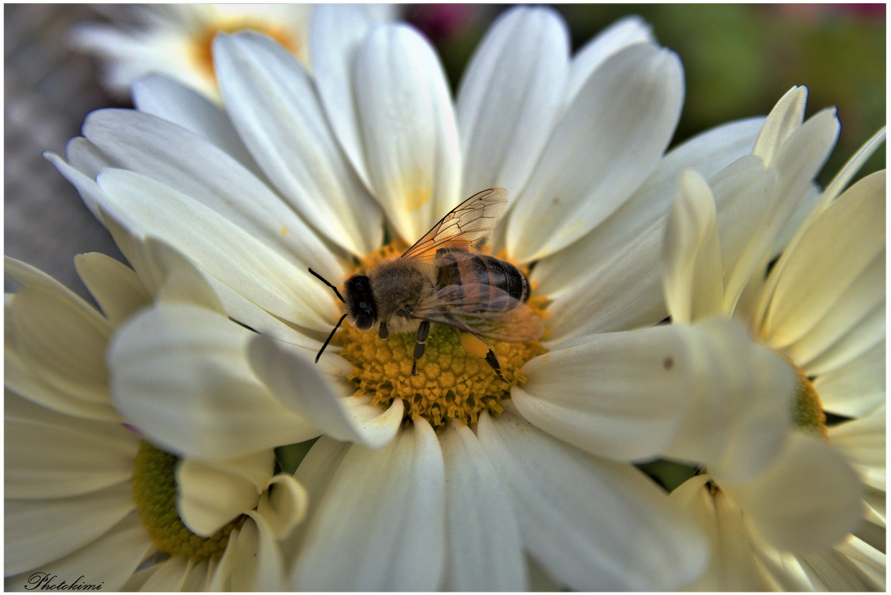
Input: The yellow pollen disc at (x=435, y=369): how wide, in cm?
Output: Just about 1.3 centimeters.
